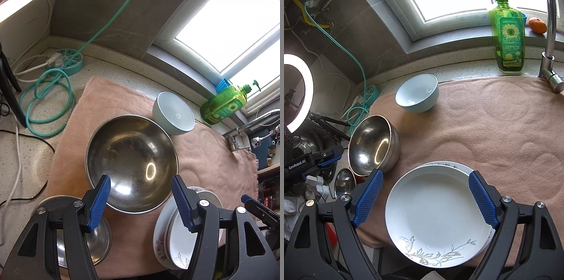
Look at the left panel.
Range to the large steel bowl near (131, 166) (centimeters)?

Close to 21cm.

ok so the small steel bowl near (97, 243) and the floral plate near (161, 248), which one is further away from the camera in this shot

The floral plate, I'd say.

Judging from the image, how far is the point at (192, 111) from the teal hose near (47, 107) (centimeters)?

I'd say 50cm.

From where this photo was taken, how far away is the teal hose near (47, 107) (centimeters)?

Around 24cm.

